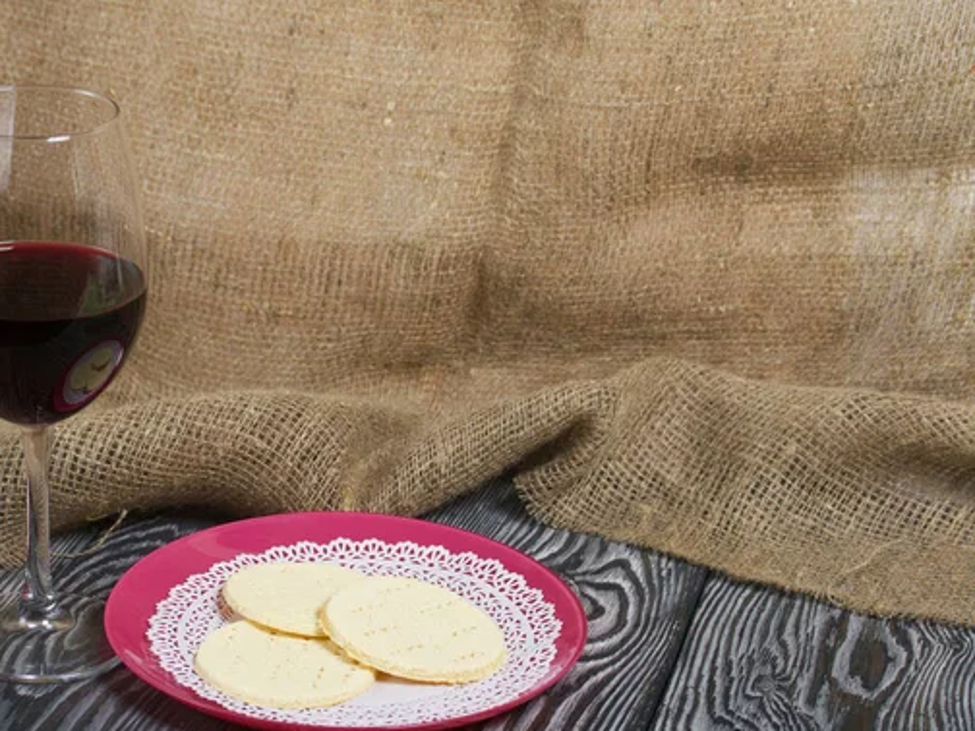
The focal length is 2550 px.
[request] Report the longest visible dimension of the round cracker seen at <279, 668>.
[reply] Roughly 6.4 centimeters
[request] In the actual world, the round cracker seen at <279, 668> is how far from the stack of crackers seen at <341, 637>?
[reply] Roughly 2.5 centimeters
[request] What would the stack of crackers measure tip to tip?
[reply] Roughly 11.1 centimeters
